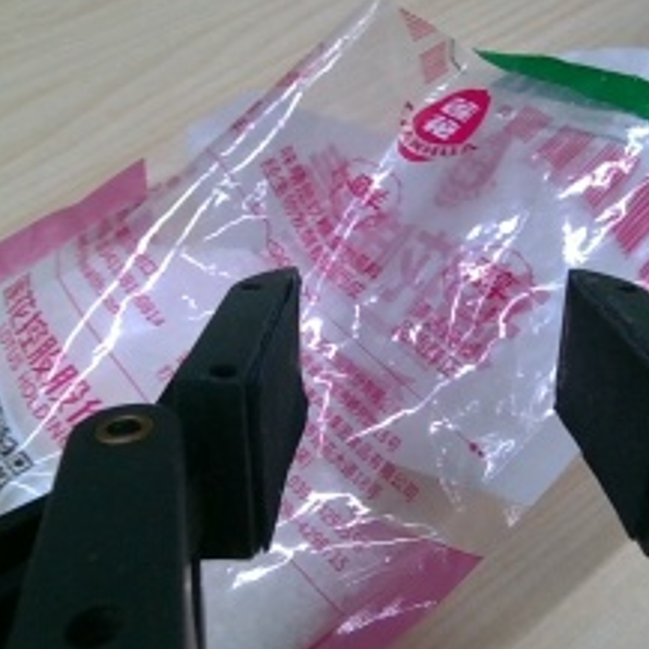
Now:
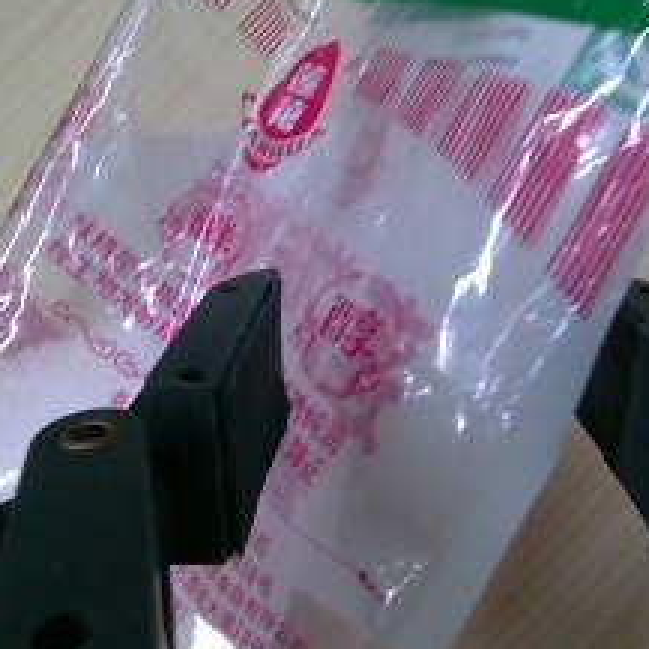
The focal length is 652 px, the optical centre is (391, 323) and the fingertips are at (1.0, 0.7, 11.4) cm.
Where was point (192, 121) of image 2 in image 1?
[367, 108]
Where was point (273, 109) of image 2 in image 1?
[428, 120]
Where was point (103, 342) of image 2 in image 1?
[276, 245]
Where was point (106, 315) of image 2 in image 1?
[285, 225]
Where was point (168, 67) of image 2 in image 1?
[369, 65]
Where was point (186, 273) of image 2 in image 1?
[342, 216]
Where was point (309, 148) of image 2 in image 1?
[462, 155]
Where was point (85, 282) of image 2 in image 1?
[279, 196]
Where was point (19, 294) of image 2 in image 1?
[232, 184]
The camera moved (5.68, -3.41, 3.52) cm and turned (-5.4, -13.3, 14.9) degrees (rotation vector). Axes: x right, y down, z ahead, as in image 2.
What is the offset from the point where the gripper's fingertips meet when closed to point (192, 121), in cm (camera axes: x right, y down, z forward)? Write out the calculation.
In image 1: (367, 108)
Lens distortion: small
Without the rotation = (367, 108) rotated by (5.4, 13.3, -14.9) degrees = (454, 30)
Parallax in x = 454 - 192 = 262 px
Pixels from centre = 454 - 391 = 63 px
Depth = (focal length * move right - pixels from centre * move ahead) / parallax = (652 * 5.68 - 63 * 3.52) / 262 = (3703.36 - 221.76) / 262 = 3481.6 / 262 = 13.3 cm
Right of the camera = (x - centre x) * depth / focal length = (192 - 391) * 13.3 / 652 = -4.1 cm
Down from the camera = (y - centre y) * depth / focal length = (121 - 323) * 13.3 / 652 = -4.1 cm
Offset = (right, down, depth) - fingertips = (-4.1, -4.1, 13.3) - (1.0, 0.7, 11.4) = (-5.1, -4.8, 1.9) cm
Is that point where the fingertips would close? no
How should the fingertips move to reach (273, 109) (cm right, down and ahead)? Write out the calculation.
In image 1: (428, 120)
Lens distortion: small
Without the rotation = (428, 120) rotated by (5.4, 13.3, -14.9) degrees = (520, 20)
Parallax in x = 520 - 273 = 247 px
Pixels from centre = 520 - 391 = 129 px
Depth = (focal length * move right - pixels from centre * move ahead) / parallax = (652 * 5.68 - 129 * 3.52) / 247 = (3703.36 - 454.08) / 247 = 3249.28 / 247 = 13.2 cm
Right of the camera = (x - centre x) * depth / focal length = (273 - 391) * 13.2 / 652 = -2.4 cm
Down from the camera = (y - centre y) * depth / focal length = (109 - 323) * 13.2 / 652 = -4.3 cm
Offset = (right, down, depth) - fingertips = (-2.4, -4.3, 13.2) - (1.0, 0.7, 11.4) = (-3.4, -5.0, 1.8) cm
Is that point where the fingertips would close? no
